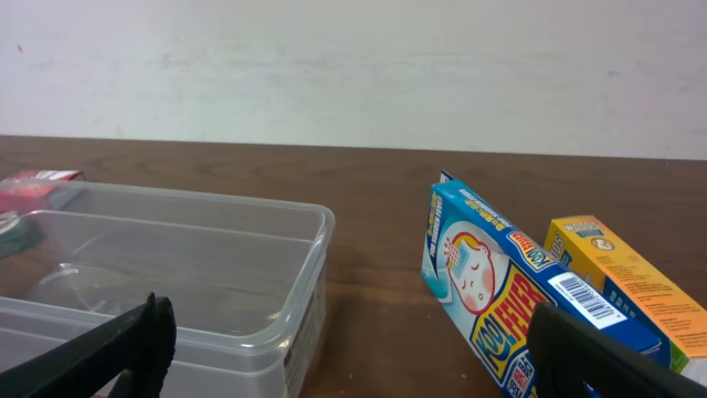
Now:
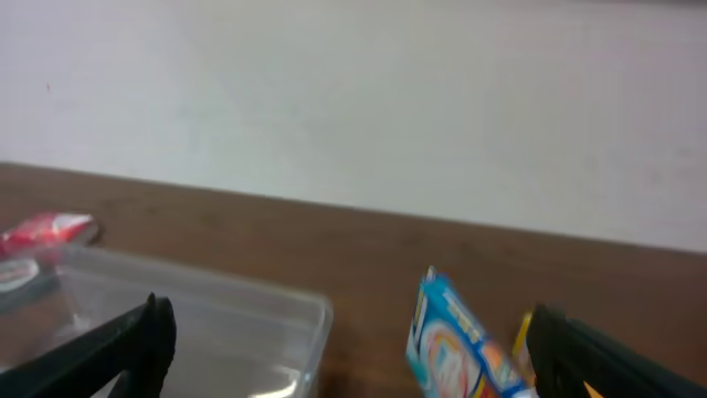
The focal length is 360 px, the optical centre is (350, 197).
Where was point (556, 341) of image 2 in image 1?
on the gripper
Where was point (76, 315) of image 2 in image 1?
[64, 264]
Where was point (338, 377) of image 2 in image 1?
[347, 299]
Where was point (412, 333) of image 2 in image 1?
[427, 244]
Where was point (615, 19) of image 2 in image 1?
out of view
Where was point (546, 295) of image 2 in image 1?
[571, 209]
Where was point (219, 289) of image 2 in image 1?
[205, 206]
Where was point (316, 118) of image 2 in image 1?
[306, 47]
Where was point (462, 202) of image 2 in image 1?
[471, 127]
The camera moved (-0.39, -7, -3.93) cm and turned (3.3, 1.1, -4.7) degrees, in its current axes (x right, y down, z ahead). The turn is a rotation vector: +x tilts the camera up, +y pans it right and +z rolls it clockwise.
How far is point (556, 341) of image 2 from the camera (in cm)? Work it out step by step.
Match in image 1: it moves with the camera, so can't triangulate
Estimated depth ≈ 8.2 cm
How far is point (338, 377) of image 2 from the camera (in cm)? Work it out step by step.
Match in image 1: (347, 299)
Lens distortion: small
With the camera's turn undone = (347, 299) rotated by (-3.3, -1.1, 4.7) degrees = (331, 321)
Disparity in y = 321 - 377 = -56 px
Pixels from centre = 321 - 197 = 124 px
Depth = (focal length · move down - pixels from centre · move ahead) / disparity = (360 · (-7) - 124 · (-3.93)) / (-56) = (-2520 - (-487.32)) / (-56) = -2032.68 / (-56) = 36.3 cm
